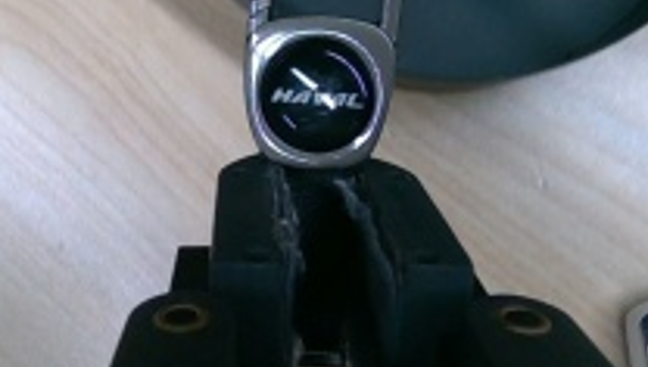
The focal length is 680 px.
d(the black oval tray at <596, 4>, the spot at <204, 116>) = 11.6 centimeters.
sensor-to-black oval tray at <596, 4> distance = 20.0 centimeters.
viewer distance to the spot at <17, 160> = 19.5 centimeters.
